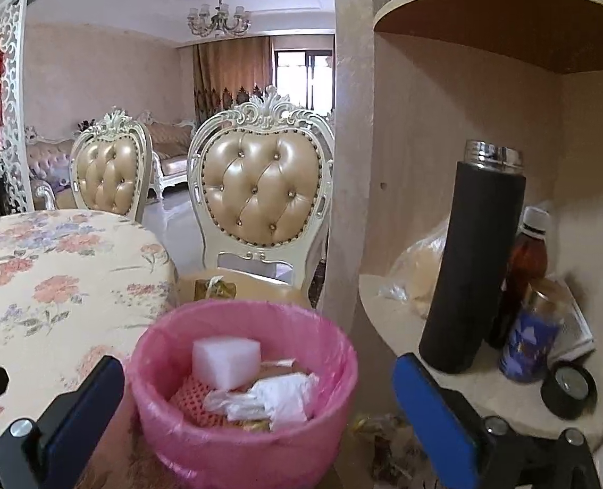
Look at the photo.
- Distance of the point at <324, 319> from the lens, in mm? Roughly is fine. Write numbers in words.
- Three hundred eighty-three millimetres
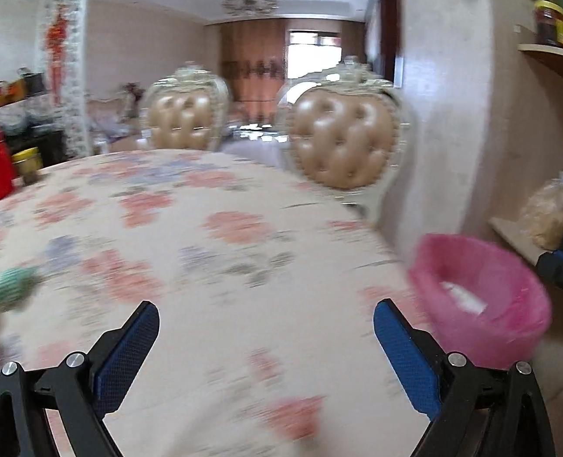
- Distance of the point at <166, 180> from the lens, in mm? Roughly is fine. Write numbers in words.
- Five hundred seventy-one millimetres
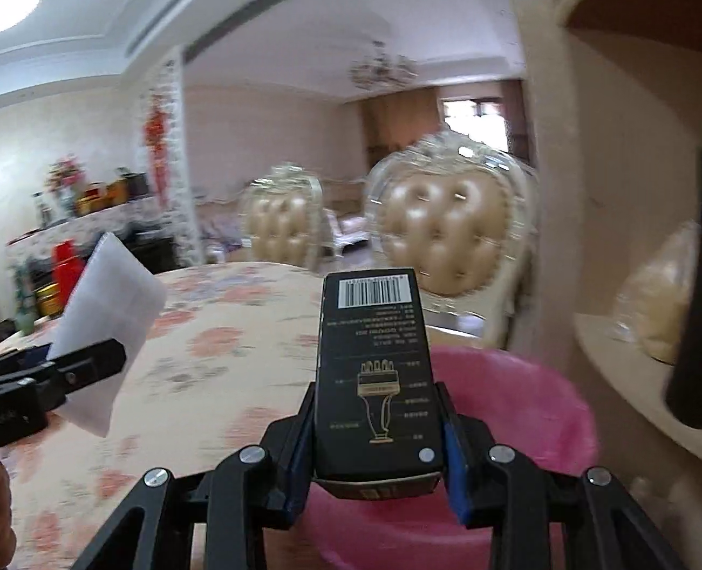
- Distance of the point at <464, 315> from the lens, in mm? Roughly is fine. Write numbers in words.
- Nine hundred seventy-two millimetres
